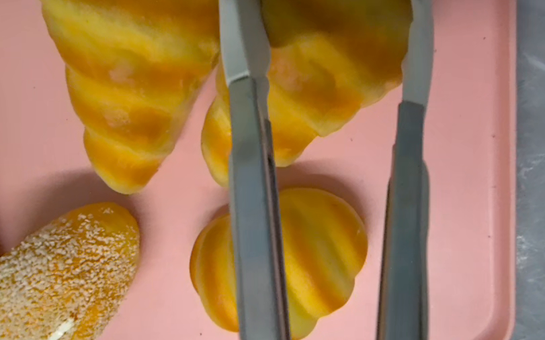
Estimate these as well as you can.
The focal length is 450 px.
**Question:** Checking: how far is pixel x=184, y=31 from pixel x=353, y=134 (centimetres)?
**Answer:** Approximately 8.7 cm

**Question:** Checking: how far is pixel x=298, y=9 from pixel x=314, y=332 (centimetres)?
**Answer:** Approximately 16.8 cm

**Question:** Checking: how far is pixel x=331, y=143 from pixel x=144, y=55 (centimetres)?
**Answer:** Approximately 9.1 cm

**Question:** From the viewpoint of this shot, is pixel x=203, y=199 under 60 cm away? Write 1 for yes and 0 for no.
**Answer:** 1

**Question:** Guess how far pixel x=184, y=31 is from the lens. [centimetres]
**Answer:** Approximately 19.4 cm

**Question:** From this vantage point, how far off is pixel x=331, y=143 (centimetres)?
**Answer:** Approximately 22.3 cm

